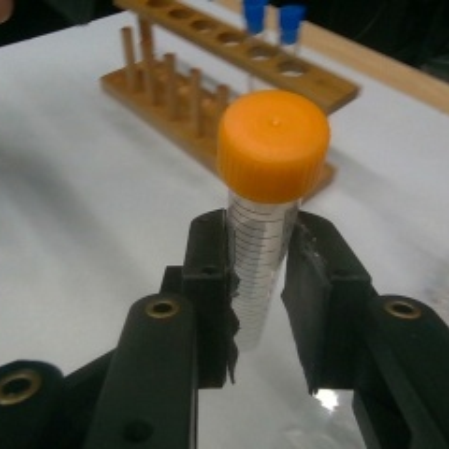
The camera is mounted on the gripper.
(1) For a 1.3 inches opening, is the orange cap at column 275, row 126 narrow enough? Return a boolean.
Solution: True
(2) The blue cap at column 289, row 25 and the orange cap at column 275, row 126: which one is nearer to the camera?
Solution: orange cap
